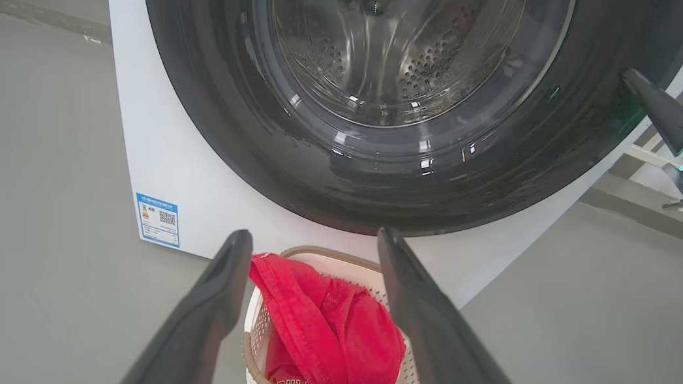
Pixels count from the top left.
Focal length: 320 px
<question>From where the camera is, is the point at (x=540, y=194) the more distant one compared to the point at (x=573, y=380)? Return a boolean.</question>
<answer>false</answer>
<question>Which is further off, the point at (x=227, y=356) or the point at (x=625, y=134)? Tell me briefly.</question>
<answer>It would be the point at (x=227, y=356).</answer>
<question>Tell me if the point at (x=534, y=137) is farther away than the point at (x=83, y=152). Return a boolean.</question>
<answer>false</answer>
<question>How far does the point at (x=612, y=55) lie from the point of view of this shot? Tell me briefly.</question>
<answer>I'd estimate 295 mm.</answer>
